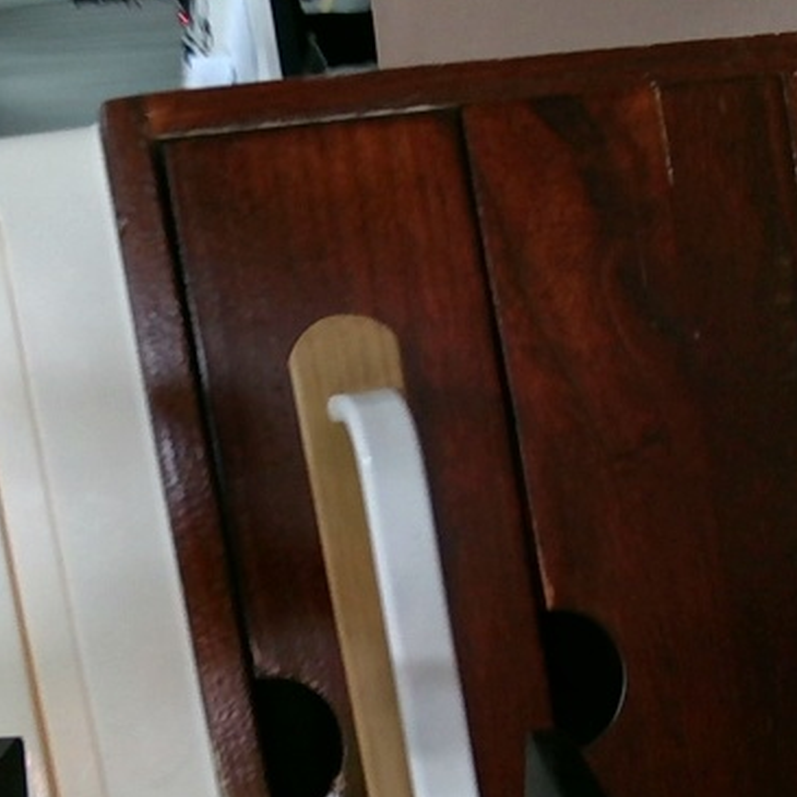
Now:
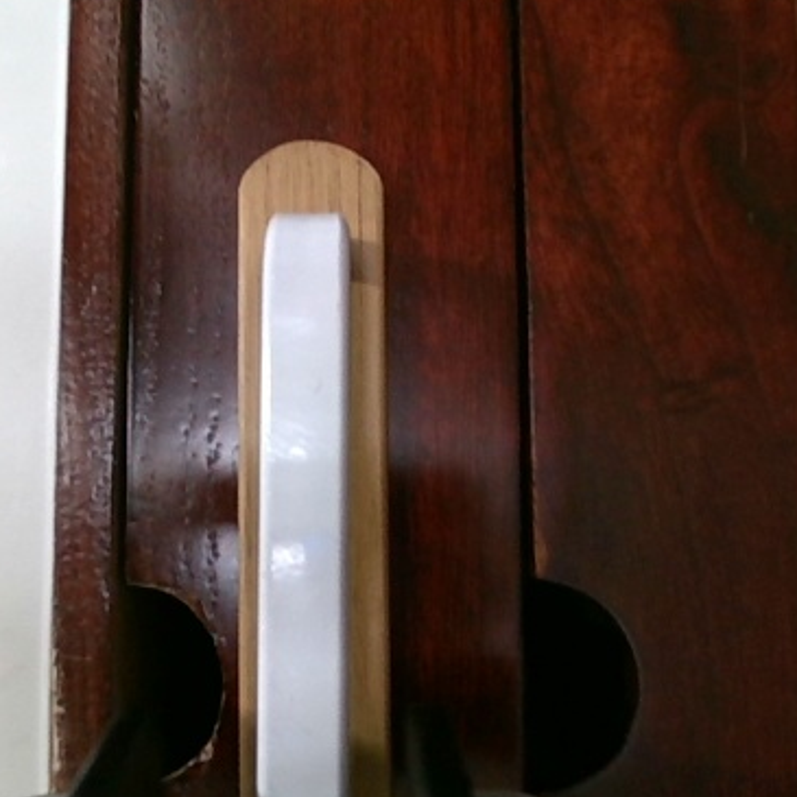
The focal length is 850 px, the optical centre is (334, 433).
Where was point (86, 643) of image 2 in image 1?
[234, 727]
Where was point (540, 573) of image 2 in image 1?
[550, 606]
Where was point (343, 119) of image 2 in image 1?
[356, 289]
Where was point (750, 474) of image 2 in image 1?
[674, 507]
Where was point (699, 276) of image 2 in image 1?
[626, 373]
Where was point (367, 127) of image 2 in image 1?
[376, 294]
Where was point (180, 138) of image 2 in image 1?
[229, 323]
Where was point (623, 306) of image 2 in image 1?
[578, 404]
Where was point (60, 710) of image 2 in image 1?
[224, 781]
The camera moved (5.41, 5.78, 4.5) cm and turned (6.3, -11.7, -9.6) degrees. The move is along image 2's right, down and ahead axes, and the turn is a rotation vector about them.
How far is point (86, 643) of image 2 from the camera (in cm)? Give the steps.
Same point in image 1: (234, 727)
Lens distortion: small
Without the rotation = (234, 727) rotated by (-6.3, 11.7, 9.6) degrees = (350, 826)
Disparity in x = 350 − 86 = 264 px
Pixels from centre = 350 − 334 = 16 px
Depth = (focal length × move right − pixels from centre × move ahead) / disparity = (850 × 5.41 − 16 × 4.5) / 264 = (4598.5 − 72) / 264 = 4526.5 / 264 = 17.1 cm
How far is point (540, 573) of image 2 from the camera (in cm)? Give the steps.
Same point in image 1: (550, 606)
Lens distortion: small
Without the rotation = (550, 606) rotated by (-6.3, 11.7, 9.6) degrees = (713, 776)
Disparity in y = 776 − 573 = 203 px
Pixels from centre = 776 − 433 = 343 px
Depth = (focal length × move down − pixels from centre × move ahead) / disparity = (850 × 5.78 − 343 × 4.5) / 203 = (4913 − 1543.5) / 203 = 3369.5 / 203 = 16.6 cm
